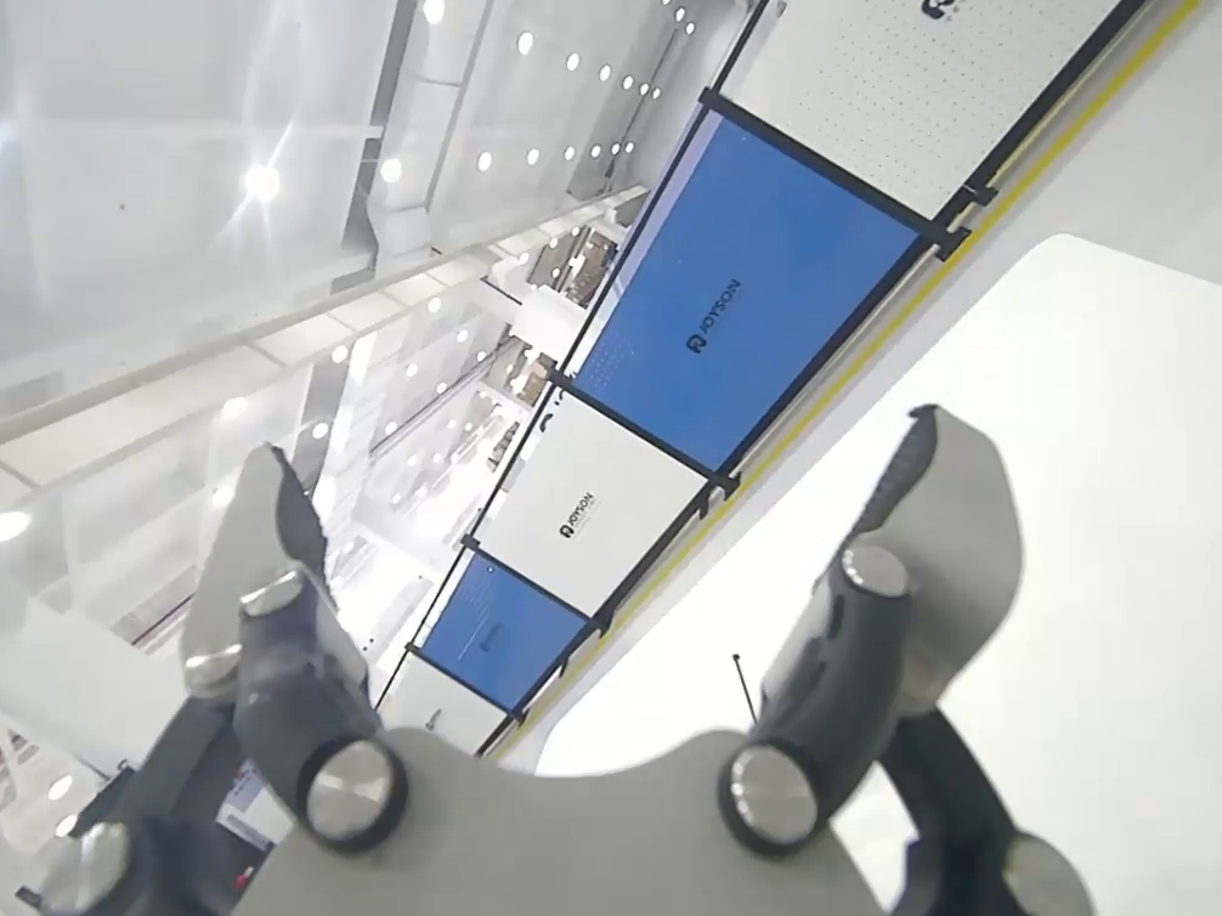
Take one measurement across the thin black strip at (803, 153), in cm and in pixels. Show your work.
True span ≈ 103.6 cm
Edges: (702, 93), (940, 236)
Span in pixels = √((940 - 702)² + (236 - 93)²) = 278 px
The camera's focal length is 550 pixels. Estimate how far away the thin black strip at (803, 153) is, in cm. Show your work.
Depth = focal length · true span / span in pixels = 550 · 103.6 / 278 = 205.0 cm
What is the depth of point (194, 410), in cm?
638.8
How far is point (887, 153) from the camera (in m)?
1.97
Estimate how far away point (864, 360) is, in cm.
216.1
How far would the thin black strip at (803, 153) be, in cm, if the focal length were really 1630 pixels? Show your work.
Depth = focal length · true span / span in pixels = 1630 · 103.6 / 278 = 607.4 cm
